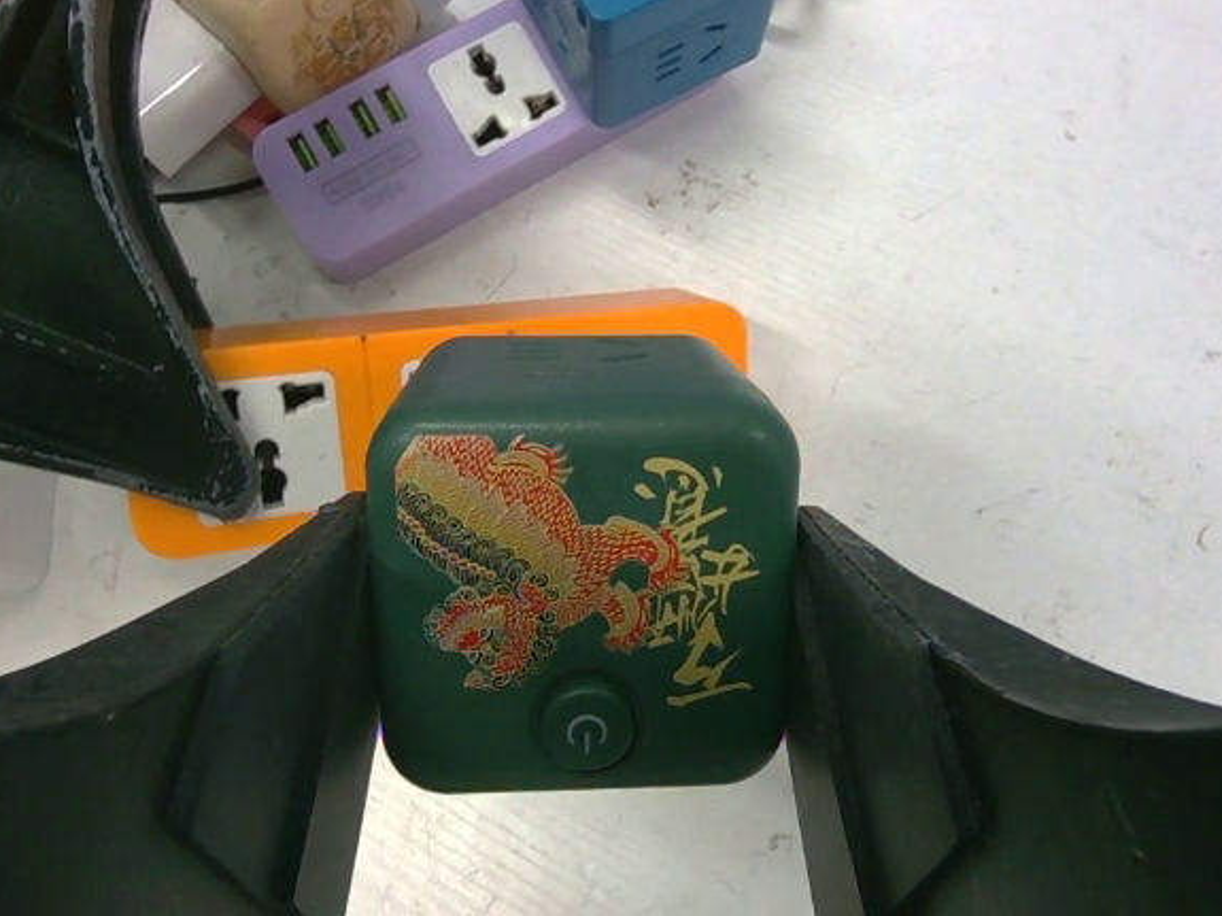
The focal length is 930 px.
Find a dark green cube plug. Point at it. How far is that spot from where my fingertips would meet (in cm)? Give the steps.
Where the fingertips would meet: pixel (582, 517), depth ~ 14.9 cm
Dark green cube plug: pixel (585, 464), depth ~ 11.4 cm
Ahead = object depth - fingertip depth = 11.4 - 14.9 = -3.5 cm
Right of the fingertips ~ 0.1 cm
Down from the fingertips ~ -1.1 cm
Straight-line distance = sqrt(ahead**2 + right**2 + down**2) = sqrt((-3.5)**2 + 0.1**2 + (-1.1)**2) = 3.7 cm
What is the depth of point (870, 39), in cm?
32.7
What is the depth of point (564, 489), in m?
0.114
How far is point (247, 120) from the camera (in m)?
0.316
